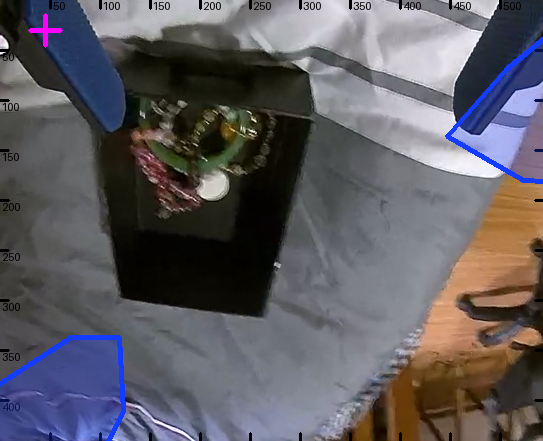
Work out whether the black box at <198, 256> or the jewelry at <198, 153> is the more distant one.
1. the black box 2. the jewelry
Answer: 1. the black box
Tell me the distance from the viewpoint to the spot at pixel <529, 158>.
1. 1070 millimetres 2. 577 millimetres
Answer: 1. 1070 millimetres
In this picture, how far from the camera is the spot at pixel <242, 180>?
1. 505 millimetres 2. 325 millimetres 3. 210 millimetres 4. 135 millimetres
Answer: 2. 325 millimetres
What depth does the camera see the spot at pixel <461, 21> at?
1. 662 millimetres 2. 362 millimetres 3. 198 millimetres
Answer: 3. 198 millimetres
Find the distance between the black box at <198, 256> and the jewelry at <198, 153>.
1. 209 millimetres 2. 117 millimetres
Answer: 2. 117 millimetres
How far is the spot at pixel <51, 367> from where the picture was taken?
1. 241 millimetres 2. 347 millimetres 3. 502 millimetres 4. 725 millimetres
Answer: 3. 502 millimetres
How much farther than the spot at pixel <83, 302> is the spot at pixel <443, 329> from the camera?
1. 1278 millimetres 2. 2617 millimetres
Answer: 1. 1278 millimetres
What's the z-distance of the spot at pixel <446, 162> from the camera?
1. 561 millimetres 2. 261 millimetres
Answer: 2. 261 millimetres
